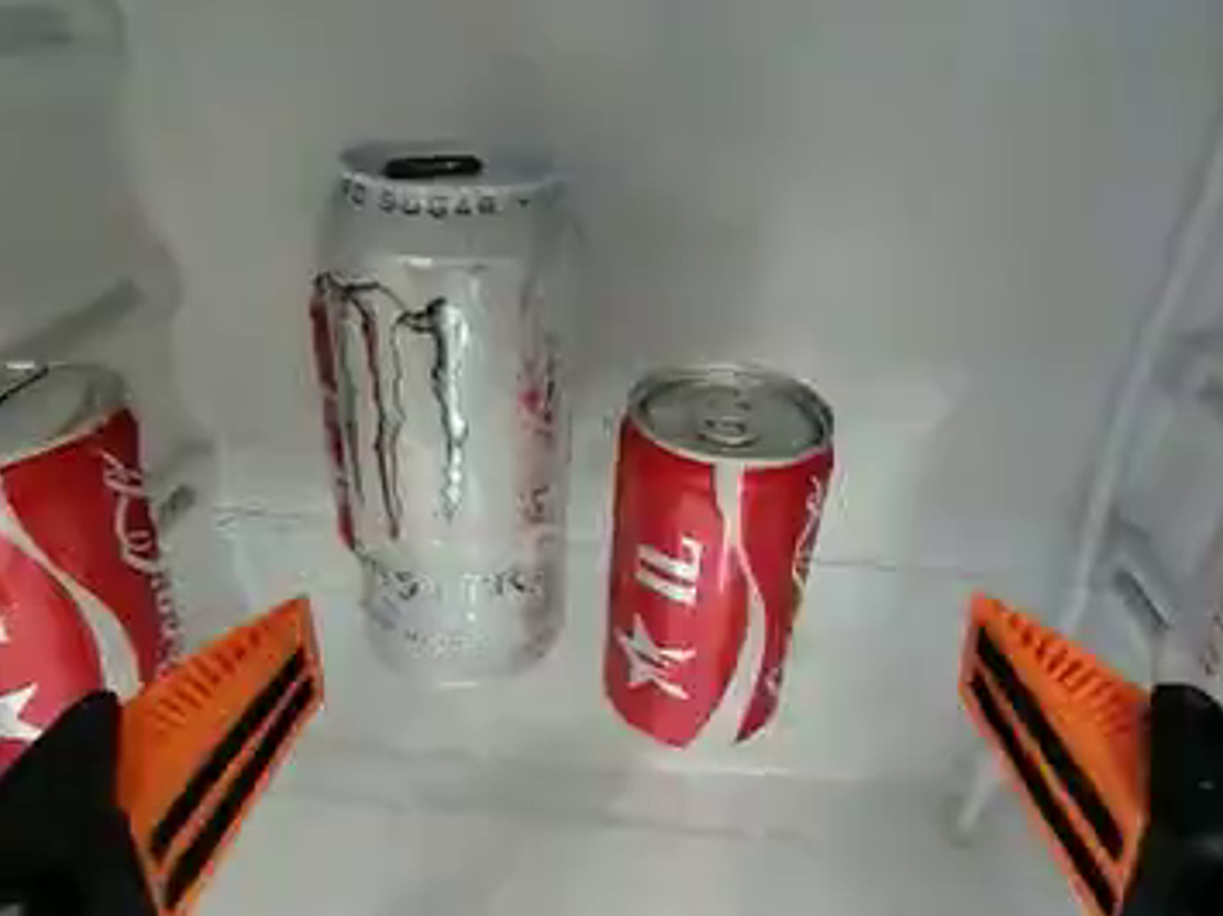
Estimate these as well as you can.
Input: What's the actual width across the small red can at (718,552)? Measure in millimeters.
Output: About 52 mm
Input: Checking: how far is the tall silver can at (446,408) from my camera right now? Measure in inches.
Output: About 8.1 in
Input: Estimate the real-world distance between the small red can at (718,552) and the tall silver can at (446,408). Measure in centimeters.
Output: About 7.7 cm
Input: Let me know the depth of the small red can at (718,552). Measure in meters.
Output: About 0.206 m
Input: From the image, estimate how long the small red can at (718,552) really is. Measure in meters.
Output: About 0.101 m
